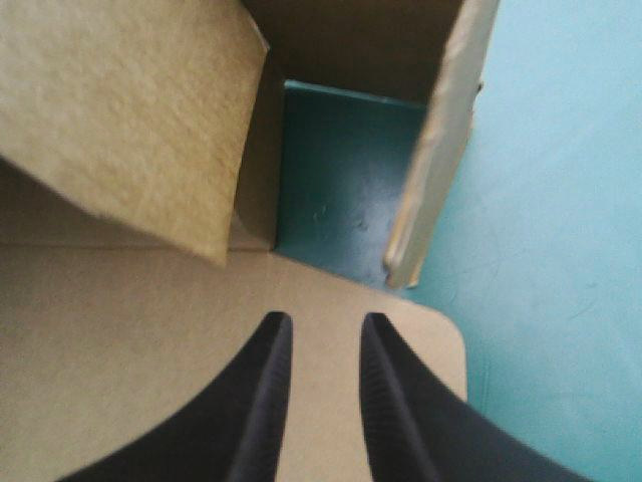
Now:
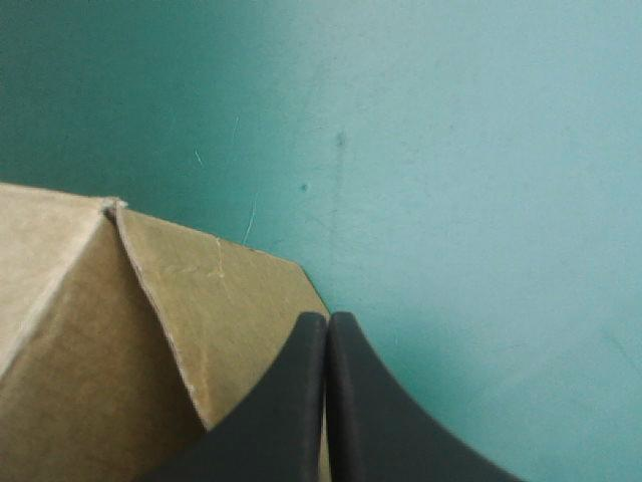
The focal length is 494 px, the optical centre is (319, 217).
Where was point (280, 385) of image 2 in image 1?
on the gripper
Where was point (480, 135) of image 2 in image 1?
out of view
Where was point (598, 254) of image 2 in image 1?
out of view
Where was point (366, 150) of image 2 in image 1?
out of view
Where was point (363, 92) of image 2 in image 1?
out of view
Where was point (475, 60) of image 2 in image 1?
out of view
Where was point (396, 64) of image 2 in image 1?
out of view
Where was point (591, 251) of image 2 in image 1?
out of view
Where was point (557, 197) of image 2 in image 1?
out of view
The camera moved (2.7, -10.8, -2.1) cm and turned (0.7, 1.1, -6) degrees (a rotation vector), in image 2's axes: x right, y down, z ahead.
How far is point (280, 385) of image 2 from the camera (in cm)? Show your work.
Same point in image 1: it moves with the camera, so can't triangulate
Depth by eye ≈ 8.5 cm
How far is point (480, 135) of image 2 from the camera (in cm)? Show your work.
Same point in image 1: out of view, so can't triangulate
Depth by eye ≈ 29.3 cm
